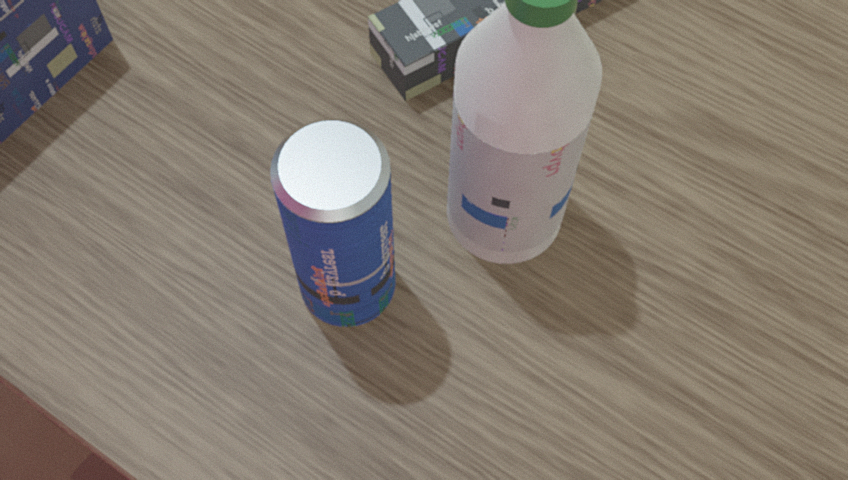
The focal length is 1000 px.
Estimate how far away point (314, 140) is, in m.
0.45
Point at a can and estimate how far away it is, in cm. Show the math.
Position in the image: (337, 218)
Edge pixels: (286, 235), (391, 209)
Apparent size = sqrt((391 - 286)^2 + (235 - 209)^2) = 108 px
Real size ≈ 5.1 cm
Depth = focal length * real size / apparent size = 1000 * 5.1 / 108 = 47.2 cm
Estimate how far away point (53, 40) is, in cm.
58.7
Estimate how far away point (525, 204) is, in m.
0.50
